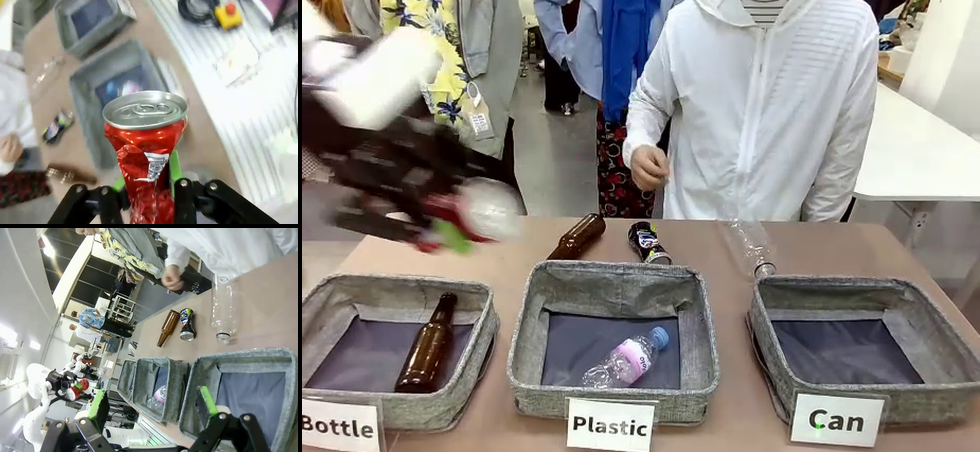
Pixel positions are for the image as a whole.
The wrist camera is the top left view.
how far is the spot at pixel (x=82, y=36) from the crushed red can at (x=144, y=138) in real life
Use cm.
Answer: Roughly 61 cm in a straight line.
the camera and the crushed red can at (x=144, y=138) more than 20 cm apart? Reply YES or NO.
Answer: NO.
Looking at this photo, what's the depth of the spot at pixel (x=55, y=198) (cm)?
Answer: It's 57 cm away.
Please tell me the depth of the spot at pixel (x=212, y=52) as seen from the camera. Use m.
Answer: 0.60 m from the camera.
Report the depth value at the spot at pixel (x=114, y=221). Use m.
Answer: Approximately 0.08 m.
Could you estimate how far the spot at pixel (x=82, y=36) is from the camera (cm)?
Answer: Close to 59 cm.
